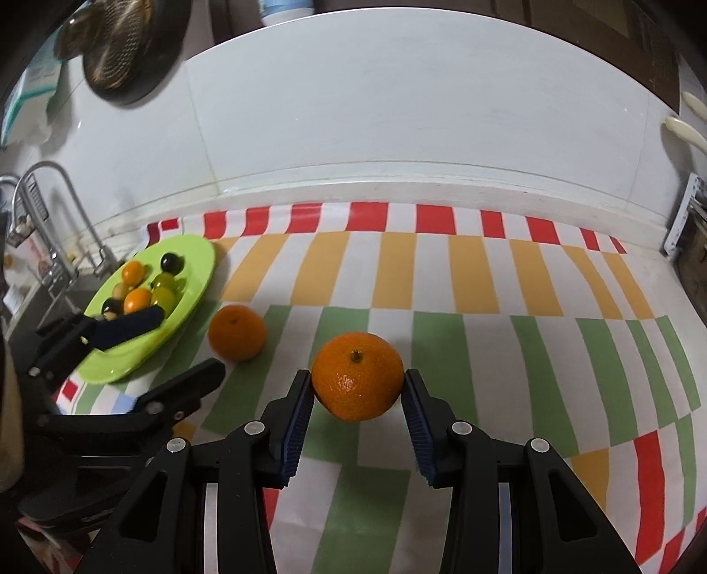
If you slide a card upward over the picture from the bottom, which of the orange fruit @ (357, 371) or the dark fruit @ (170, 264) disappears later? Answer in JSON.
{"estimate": "the dark fruit"}
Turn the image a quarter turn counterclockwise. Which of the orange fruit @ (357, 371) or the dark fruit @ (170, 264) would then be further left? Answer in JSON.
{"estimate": "the dark fruit"}
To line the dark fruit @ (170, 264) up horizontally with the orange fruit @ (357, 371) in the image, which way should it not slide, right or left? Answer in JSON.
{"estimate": "left"}
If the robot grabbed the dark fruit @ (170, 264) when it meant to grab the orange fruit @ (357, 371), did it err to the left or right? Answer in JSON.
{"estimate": "left"}
